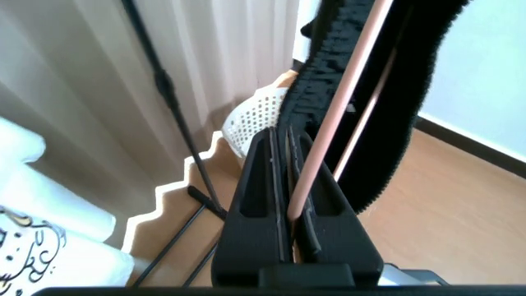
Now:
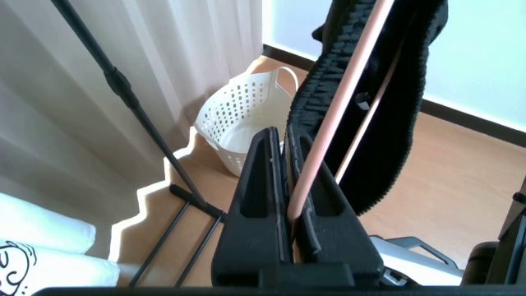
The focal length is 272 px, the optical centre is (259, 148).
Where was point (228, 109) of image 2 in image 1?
[254, 119]
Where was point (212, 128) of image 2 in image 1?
[236, 135]
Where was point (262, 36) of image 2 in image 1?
[293, 51]
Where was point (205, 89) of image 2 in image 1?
[233, 97]
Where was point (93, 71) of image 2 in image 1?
[136, 69]
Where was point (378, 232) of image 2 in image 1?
[393, 260]
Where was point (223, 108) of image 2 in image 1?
[248, 117]
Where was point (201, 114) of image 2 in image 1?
[228, 121]
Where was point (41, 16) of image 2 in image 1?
[101, 16]
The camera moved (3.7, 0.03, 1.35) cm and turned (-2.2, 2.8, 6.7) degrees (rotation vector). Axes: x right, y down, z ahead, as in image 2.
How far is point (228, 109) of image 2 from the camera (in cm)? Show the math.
Match in image 1: (254, 119)
Lens distortion: small
With the camera's turn undone = (254, 119) rotated by (2.2, -2.8, -6.7) degrees = (237, 110)
Shift in x = 237 - 228 = 9 px, too small to triangulate
Depth by eye ≈ 128.0 cm
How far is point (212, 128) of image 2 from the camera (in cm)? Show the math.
Match in image 1: (236, 135)
Lens distortion: small
With the camera's turn undone = (236, 135) rotated by (2.2, -2.8, -6.7) degrees = (221, 128)
Shift in x = 221 - 212 = 9 px, too small to triangulate
Depth by eye ≈ 122.8 cm
